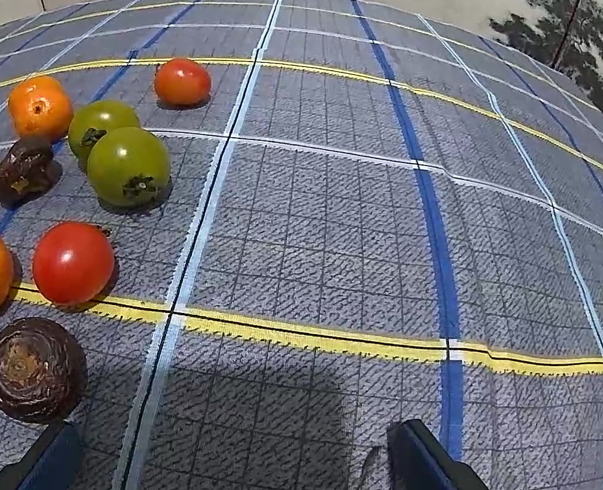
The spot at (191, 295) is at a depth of 0.132 metres.
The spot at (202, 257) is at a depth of 0.143 metres.
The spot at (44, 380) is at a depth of 0.086 metres.
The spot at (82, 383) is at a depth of 0.099 metres.
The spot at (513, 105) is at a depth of 0.309 metres.
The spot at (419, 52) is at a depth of 0.345 metres.
